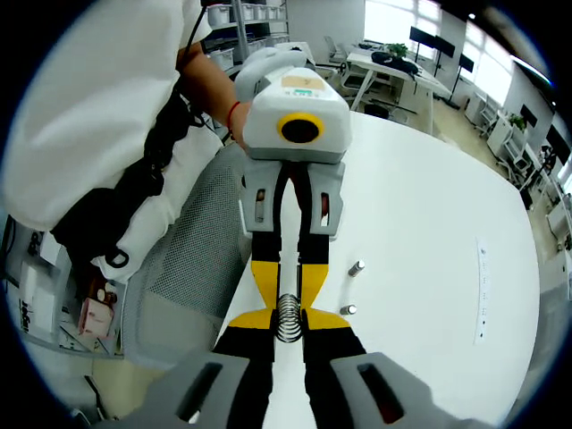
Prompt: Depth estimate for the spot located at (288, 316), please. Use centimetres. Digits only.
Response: 10.8

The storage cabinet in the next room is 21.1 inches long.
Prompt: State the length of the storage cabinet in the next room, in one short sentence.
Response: The storage cabinet in the next room is 21.1 inches long.

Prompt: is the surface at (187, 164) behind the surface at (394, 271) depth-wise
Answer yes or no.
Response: no

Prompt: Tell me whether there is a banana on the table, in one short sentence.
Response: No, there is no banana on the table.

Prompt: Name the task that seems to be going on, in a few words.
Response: Picking up small metal parts with a gripper

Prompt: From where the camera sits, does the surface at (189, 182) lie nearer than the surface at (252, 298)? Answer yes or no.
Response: yes

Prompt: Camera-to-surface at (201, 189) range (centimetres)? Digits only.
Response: 31.4

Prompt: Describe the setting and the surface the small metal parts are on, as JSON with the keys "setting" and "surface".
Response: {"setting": "office or lab room", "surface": "white tabletop"}

